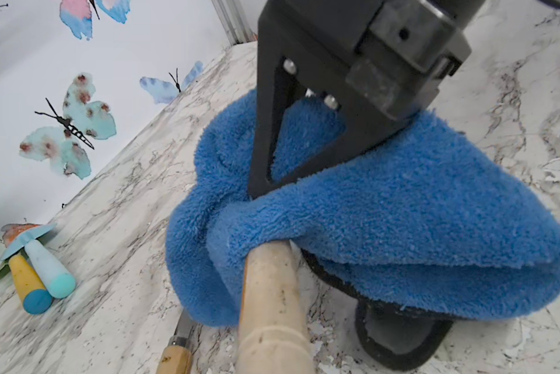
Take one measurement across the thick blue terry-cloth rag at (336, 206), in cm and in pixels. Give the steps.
Real span ≈ 15.1 cm
Edges: (175, 210), (539, 202)
Span in the image = √((539 − 175)² + (210 − 202)²) = 364 px
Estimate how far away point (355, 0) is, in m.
0.108
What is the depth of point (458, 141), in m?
0.145
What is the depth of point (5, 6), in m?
0.500
